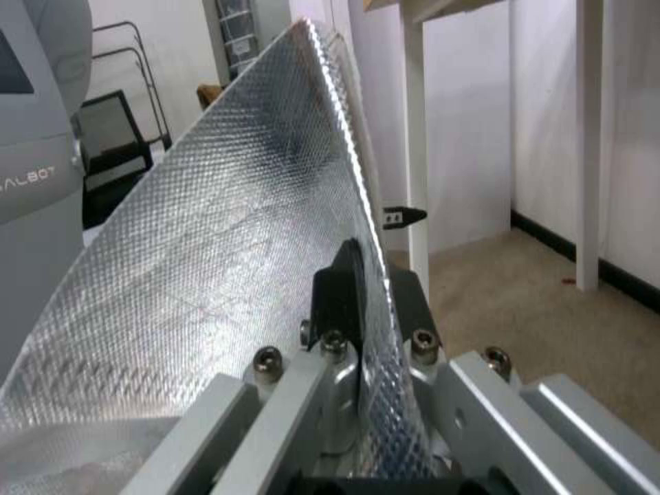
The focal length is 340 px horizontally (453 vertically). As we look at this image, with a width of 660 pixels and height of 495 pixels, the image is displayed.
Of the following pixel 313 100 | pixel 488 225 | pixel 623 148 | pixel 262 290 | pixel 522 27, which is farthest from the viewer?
pixel 488 225

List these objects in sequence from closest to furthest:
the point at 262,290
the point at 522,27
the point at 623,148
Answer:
the point at 262,290 < the point at 623,148 < the point at 522,27

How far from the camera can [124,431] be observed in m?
0.159

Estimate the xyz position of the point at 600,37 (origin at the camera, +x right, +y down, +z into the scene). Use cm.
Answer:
(67.3, -39.6, 81.6)

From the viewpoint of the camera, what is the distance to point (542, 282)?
1.073 meters

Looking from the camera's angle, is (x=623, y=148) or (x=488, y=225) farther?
(x=488, y=225)

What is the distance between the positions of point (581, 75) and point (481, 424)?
1048 mm

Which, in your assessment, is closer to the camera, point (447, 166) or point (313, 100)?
point (313, 100)

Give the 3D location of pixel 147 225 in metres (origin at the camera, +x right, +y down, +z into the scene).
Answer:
(-0.088, -0.009, 0.161)

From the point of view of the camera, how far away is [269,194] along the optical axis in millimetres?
175

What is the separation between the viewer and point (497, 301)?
105.6 centimetres

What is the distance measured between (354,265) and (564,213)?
4.203 ft

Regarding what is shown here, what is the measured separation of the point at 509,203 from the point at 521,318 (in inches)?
20.93

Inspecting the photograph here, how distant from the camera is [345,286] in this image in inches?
4.58

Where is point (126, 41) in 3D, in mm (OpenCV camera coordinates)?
(-1696, -1310, 2770)

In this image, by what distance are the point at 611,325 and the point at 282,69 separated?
1065 millimetres

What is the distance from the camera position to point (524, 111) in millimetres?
1230

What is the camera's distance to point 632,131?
2.779 feet

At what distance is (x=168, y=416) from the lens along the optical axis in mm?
167

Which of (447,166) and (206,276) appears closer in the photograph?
(206,276)

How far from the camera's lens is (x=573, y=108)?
40.03 inches

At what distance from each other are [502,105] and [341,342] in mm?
1400

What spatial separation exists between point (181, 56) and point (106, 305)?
328.6cm
